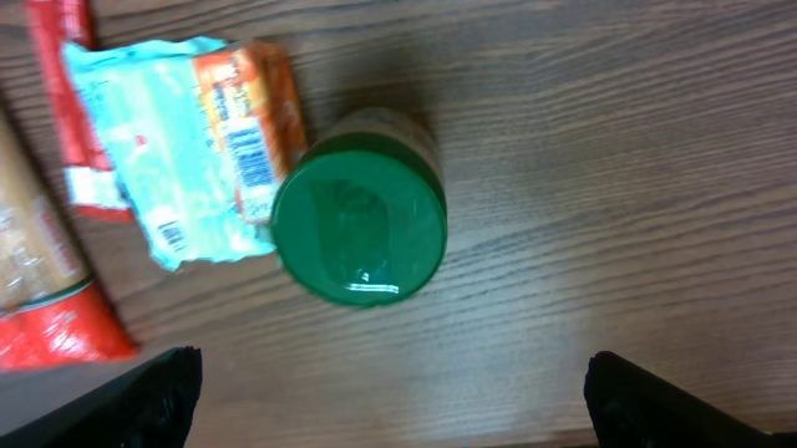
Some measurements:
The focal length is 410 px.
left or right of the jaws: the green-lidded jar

Left.

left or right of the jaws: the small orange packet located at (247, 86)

Left.

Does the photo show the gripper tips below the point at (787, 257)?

Yes.

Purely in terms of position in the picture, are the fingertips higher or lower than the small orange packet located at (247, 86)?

Lower.

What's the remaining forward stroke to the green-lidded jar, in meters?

0.058 m.

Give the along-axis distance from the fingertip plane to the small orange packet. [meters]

0.095 m.

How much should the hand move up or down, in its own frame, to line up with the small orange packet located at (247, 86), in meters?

Up 0.054 m.

